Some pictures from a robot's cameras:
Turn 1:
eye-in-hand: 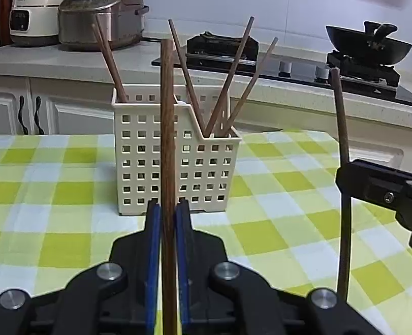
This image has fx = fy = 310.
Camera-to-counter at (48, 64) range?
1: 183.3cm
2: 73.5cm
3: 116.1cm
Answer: 2
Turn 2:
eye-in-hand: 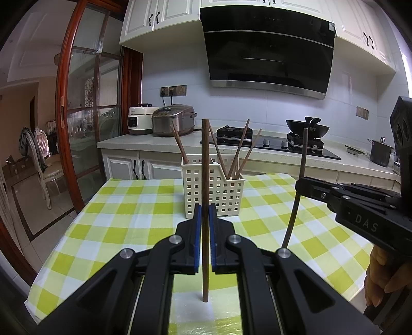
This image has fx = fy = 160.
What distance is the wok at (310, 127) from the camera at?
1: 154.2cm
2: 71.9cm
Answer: 2
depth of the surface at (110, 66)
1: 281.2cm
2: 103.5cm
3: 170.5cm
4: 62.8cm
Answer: 2
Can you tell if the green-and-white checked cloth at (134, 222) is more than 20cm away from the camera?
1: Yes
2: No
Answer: 1
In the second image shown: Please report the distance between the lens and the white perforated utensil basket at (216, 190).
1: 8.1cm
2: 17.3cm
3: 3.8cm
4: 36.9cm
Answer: 4
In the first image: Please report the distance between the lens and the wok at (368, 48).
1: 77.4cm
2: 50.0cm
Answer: 1
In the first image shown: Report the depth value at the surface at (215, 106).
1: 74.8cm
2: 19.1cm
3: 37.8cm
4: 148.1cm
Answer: 3
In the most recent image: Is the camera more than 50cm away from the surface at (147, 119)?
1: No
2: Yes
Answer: 2
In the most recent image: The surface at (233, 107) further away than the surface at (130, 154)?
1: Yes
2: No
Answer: 1
